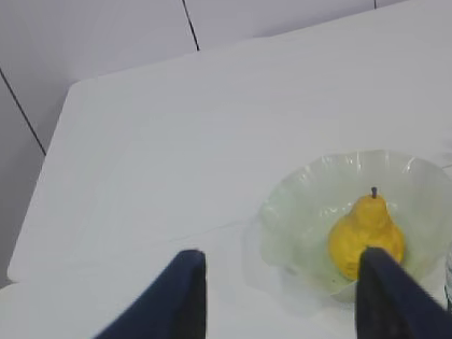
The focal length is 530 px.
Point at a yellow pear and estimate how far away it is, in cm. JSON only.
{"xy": [367, 226], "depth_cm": 50.8}
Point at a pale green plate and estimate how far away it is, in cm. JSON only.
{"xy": [307, 202], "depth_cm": 62.5}
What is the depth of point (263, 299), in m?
0.553
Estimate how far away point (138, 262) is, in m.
0.643
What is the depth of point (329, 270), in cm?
56.2
